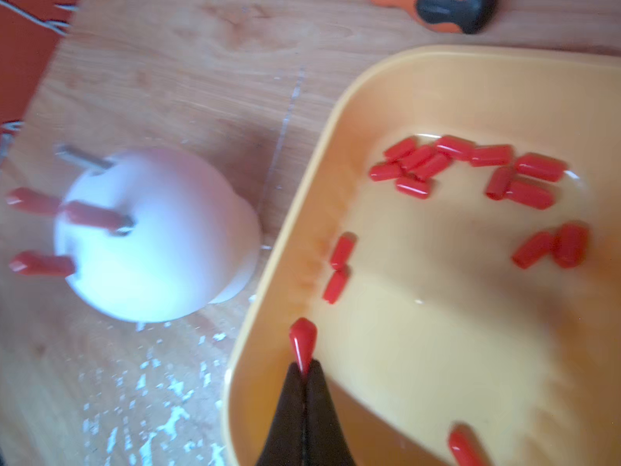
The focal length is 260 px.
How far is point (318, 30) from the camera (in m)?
0.27
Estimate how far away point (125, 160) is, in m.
0.16
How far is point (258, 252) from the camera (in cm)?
23.5
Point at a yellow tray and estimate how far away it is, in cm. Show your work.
Position in the image: (542, 353)
Edges: (454, 46), (454, 421)
Size in pixels = 421 - 46 = 375 px
Real size ~ 20.1 cm
Depth = focal length * real size / size in pixels = 260 * 20.1 / 375 = 13.9 cm
